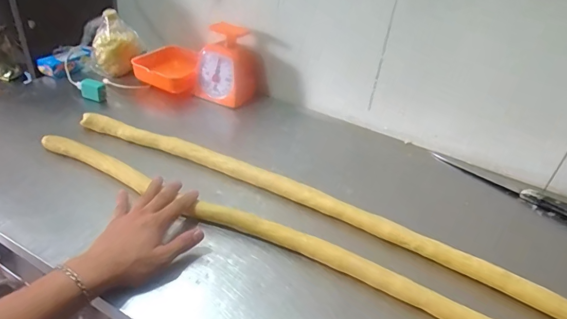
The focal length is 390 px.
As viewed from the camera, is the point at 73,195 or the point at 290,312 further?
the point at 73,195

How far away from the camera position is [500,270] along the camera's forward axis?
54.2 centimetres

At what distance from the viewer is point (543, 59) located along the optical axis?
2.205 ft

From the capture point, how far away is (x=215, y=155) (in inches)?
28.11

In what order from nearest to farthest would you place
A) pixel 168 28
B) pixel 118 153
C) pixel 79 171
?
1. pixel 79 171
2. pixel 118 153
3. pixel 168 28

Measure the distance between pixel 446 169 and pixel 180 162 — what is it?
0.517 meters

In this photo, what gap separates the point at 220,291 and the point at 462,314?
0.304 meters

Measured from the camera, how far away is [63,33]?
0.934 metres

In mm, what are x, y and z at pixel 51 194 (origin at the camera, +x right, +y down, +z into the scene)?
(-375, 56, 630)

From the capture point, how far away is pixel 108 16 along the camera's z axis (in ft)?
2.901

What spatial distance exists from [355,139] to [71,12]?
2.388 feet

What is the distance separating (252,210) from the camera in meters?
0.632

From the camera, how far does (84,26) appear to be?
932 mm

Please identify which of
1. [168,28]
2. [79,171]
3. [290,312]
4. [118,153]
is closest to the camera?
[290,312]

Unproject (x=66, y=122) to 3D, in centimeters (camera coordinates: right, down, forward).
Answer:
(-49.9, -8.5, 89.7)

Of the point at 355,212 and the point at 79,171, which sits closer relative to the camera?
the point at 355,212

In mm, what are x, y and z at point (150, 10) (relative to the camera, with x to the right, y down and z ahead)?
(-358, -401, 1050)

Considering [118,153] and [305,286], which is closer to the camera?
[305,286]

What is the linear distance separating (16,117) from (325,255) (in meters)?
0.694

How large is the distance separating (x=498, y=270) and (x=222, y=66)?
0.654m

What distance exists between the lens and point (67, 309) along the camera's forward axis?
0.430 metres

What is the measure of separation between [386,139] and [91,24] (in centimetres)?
73.4

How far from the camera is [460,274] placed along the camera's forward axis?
1.837 feet
